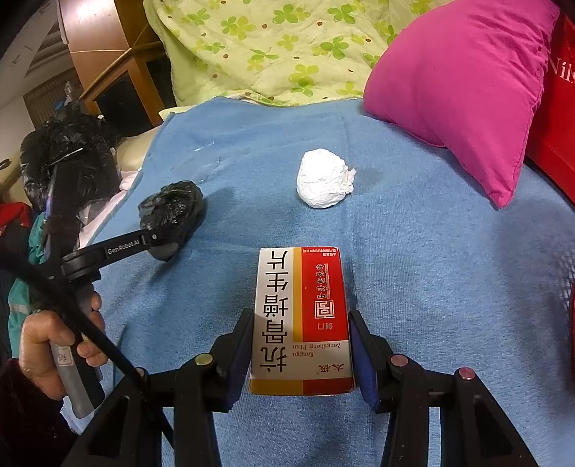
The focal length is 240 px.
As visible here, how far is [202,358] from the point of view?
0.072 m

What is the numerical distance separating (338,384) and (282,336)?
1.33 inches

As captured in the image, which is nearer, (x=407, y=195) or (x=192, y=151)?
(x=407, y=195)

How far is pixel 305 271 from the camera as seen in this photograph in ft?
0.407

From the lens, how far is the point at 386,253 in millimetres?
179

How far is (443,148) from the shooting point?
0.836ft

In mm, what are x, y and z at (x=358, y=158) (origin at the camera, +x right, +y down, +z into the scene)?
(89, -96, 283)

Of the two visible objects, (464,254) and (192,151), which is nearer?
(464,254)

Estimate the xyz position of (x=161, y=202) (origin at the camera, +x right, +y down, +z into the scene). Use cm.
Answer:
(-14.7, -3.9, 24.9)

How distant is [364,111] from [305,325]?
464 mm

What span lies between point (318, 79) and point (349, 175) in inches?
23.33

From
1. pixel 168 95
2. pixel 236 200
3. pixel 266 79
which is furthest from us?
pixel 168 95

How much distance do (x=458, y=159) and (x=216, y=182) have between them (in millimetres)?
341

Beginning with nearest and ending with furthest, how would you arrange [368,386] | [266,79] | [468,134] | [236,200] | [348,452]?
1. [368,386]
2. [348,452]
3. [468,134]
4. [236,200]
5. [266,79]

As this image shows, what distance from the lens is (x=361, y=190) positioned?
0.235 meters

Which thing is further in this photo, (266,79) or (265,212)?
(266,79)

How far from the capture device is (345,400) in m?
0.115

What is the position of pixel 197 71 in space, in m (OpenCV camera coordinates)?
(-0.379, -0.685, 0.772)

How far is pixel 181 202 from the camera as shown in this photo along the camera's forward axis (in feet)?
0.839

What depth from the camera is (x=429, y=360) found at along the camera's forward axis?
0.377ft

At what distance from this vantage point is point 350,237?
7.83 inches

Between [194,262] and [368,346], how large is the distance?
0.208 m

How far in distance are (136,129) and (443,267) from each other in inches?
45.62
